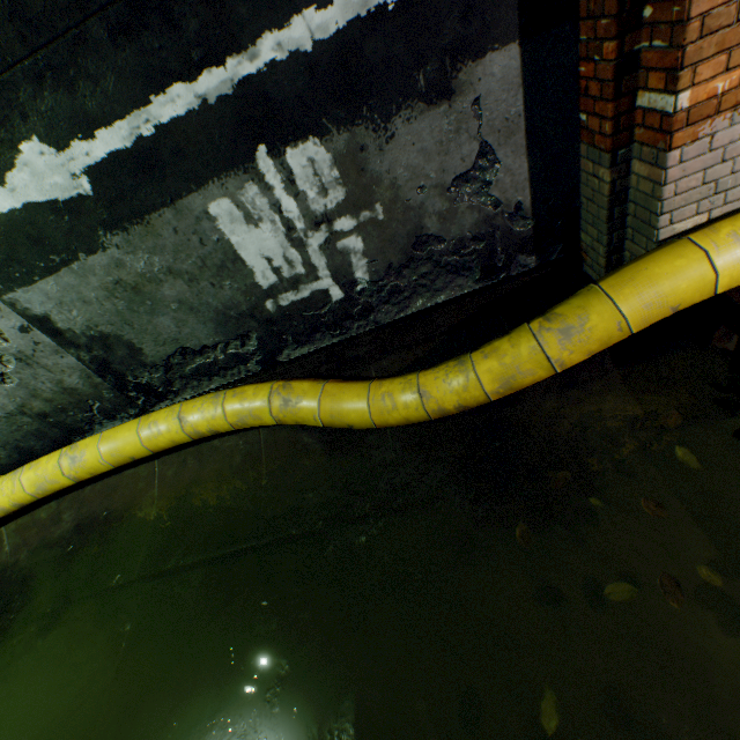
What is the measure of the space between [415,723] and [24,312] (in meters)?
4.08

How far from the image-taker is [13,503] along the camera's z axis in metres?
3.83

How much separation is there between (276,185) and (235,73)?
0.63 metres

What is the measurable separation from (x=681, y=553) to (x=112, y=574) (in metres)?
4.40

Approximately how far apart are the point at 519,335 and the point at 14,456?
17.3 ft

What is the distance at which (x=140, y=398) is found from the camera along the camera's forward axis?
12.6 feet

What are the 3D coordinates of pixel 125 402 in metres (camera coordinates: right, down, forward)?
(-2.55, 0.34, 3.86)

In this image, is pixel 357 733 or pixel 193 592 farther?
pixel 193 592

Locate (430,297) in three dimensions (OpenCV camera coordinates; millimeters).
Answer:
(548, -652, 3338)

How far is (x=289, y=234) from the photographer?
112 inches

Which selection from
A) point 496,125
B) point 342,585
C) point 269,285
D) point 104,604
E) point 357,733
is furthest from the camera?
point 104,604

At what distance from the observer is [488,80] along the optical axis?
2311 millimetres

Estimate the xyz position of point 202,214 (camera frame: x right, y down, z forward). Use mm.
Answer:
(-1213, -1129, 2686)

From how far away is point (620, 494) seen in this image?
7.93 ft

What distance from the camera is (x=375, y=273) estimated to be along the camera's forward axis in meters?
3.13

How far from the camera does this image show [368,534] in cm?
287

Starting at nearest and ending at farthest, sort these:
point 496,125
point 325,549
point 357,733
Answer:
point 357,733, point 496,125, point 325,549

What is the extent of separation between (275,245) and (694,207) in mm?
2792

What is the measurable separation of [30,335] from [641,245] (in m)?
4.90

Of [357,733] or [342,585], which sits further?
[342,585]

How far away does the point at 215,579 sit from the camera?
3102mm

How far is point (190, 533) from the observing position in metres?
3.37
